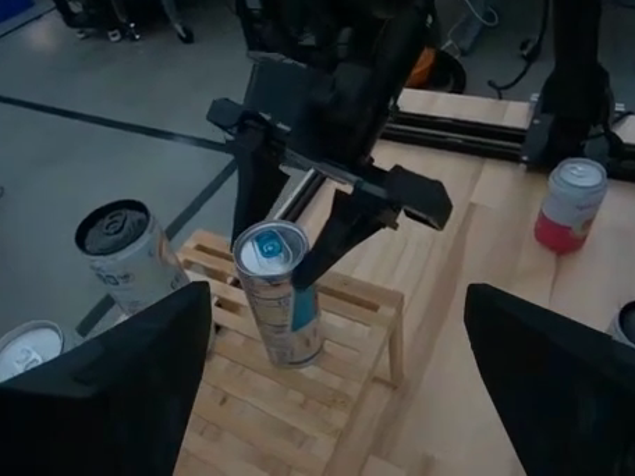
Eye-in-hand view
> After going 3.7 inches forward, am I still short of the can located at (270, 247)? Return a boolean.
True
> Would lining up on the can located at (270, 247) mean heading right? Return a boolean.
False
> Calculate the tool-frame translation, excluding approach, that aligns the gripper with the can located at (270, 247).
Left 1.4 inches; down 2.4 inches
